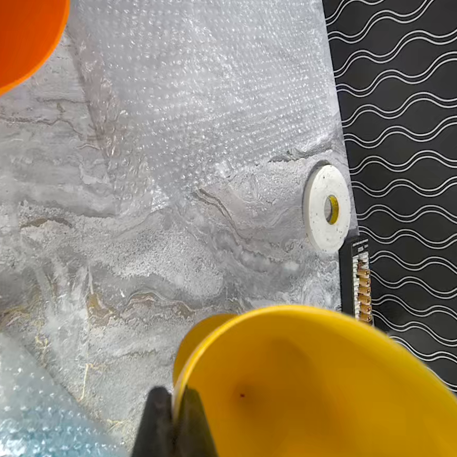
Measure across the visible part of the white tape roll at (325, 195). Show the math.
Actual size: about 12.1 cm
Edge pixels: (325, 165), (328, 251)
Size in the image = sqrt((328 - 325)^2 + (251 - 165)^2) = 86 px
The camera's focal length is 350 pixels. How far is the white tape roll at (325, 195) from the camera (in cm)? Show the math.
Distance = focal length * actual size / size in the image = 350 * 12.1 / 86 = 49.2 cm
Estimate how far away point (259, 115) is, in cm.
43.2
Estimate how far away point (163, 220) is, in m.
0.34
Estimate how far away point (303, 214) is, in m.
0.50
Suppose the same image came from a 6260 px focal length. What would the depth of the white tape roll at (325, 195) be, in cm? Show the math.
Distance = focal length * actual size / size in the image = 6260 * 12.1 / 86 = 880.8 cm
